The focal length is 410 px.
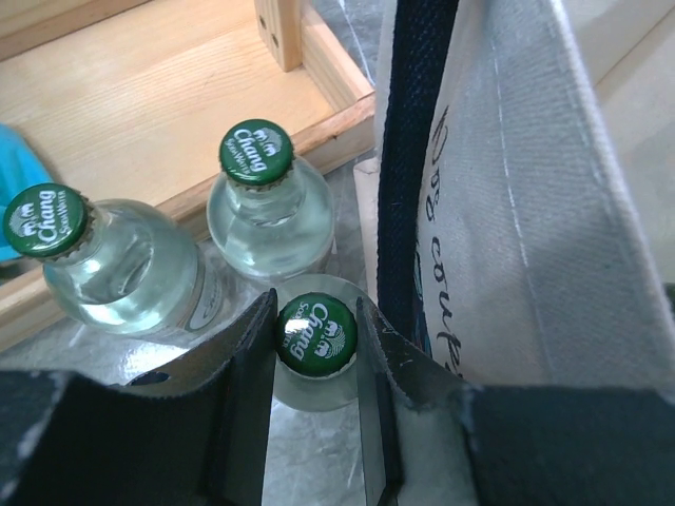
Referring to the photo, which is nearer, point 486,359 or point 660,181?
point 486,359

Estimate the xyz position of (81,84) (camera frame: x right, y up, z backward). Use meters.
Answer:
(-0.208, 0.140, -0.334)

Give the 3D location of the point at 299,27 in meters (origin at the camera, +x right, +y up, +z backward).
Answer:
(-0.028, 0.173, -0.312)

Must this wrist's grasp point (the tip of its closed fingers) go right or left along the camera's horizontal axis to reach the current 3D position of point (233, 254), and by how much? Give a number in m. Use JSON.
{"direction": "left", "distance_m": 0.043}

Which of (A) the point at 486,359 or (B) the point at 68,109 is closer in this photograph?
(A) the point at 486,359

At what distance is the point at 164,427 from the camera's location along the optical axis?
32mm

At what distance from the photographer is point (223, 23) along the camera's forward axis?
359 millimetres

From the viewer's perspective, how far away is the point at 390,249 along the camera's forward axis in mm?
160

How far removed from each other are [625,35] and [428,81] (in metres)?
0.14

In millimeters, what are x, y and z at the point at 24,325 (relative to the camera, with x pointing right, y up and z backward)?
(-203, -45, -266)

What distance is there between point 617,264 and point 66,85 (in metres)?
0.40

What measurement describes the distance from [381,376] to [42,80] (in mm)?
391

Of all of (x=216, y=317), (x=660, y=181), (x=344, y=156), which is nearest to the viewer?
(x=660, y=181)

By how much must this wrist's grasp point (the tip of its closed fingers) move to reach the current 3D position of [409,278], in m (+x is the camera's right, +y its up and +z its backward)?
(0.036, 0.008, -0.017)

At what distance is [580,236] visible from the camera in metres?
0.07

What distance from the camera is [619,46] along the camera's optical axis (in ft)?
0.65

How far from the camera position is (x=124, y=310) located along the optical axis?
0.600 ft

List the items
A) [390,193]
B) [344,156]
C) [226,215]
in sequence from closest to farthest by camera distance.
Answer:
[390,193] < [226,215] < [344,156]

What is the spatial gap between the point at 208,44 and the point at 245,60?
36mm

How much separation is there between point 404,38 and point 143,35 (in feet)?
1.10

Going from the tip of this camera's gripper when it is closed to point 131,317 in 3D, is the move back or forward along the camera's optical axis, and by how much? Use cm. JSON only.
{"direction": "forward", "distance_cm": 3.8}

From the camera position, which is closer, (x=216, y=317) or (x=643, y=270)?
(x=643, y=270)

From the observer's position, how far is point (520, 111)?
82 millimetres

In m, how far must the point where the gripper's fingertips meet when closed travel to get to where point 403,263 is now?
0.04

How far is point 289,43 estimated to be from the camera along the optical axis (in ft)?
1.05

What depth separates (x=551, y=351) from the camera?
0.08 metres

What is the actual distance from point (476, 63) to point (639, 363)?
7.2 cm
